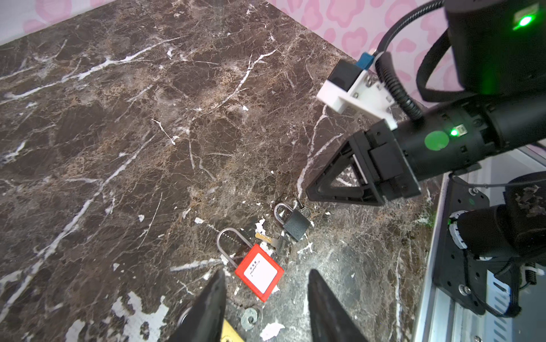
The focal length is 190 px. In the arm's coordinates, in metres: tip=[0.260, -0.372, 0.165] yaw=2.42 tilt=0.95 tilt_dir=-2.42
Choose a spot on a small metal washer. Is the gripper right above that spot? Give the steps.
Small metal washer: at (250, 318)
Where the gripper would land: (241, 278)
Gap right in the picture ~ 0.014 m
Gap up in the picture ~ -0.038 m
Picture right, in the arm's axes = (cos(yaw), sin(yaw)) = (cos(2.42), sin(2.42)) = (-0.751, 0.661)
Picture up, in the arm's axes = (-sin(yaw), cos(yaw)) = (-0.661, -0.751)
Move = gap right * picture right + gap up * picture up = 0.014 * (-0.751, 0.661) + (-0.038) * (-0.661, -0.751) = (0.015, 0.038) m
Target = tip + move = (0.260, -0.372) + (0.015, 0.038) = (0.275, -0.334) m
Distance to move = sqrt(0.015**2 + 0.038**2) = 0.041 m
Lined up (within 0.02 m)? 0.041 >= 0.02, so no
